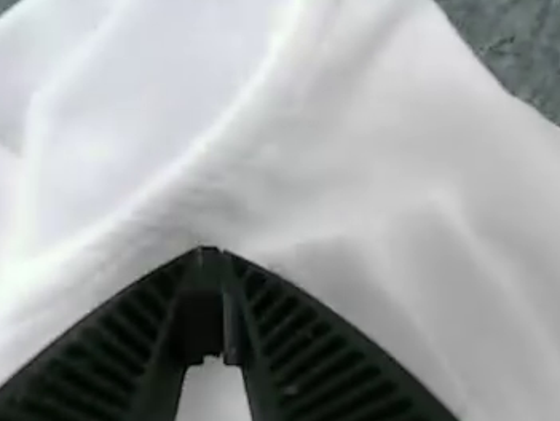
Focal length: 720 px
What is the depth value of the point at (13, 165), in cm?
11 cm
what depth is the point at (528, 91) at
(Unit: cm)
12 cm
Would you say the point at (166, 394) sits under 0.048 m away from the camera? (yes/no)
no
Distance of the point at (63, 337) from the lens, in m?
0.10 m
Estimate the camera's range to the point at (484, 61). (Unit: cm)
12 cm
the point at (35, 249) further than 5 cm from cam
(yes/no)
yes
